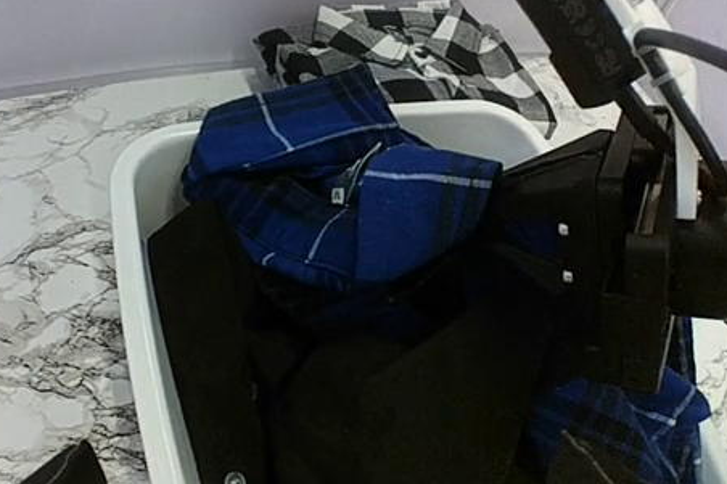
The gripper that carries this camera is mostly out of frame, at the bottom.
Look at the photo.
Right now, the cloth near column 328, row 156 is 0.182 m from the gripper tips.
